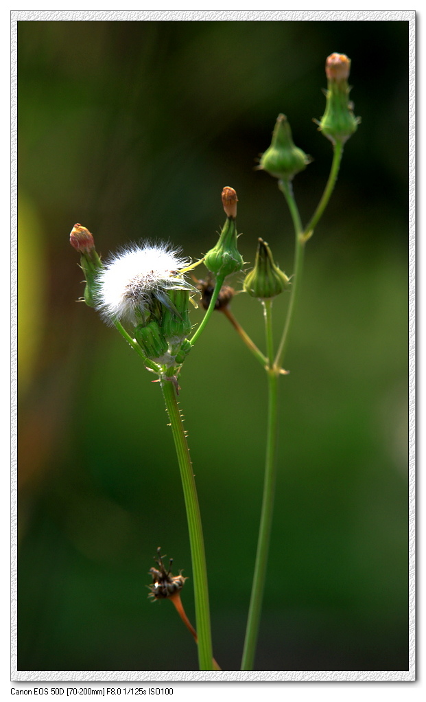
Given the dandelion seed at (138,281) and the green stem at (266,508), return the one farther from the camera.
green stem

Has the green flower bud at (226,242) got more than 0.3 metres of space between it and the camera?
No

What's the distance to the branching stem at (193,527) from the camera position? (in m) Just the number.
0.226

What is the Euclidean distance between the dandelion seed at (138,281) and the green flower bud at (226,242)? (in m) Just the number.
0.027

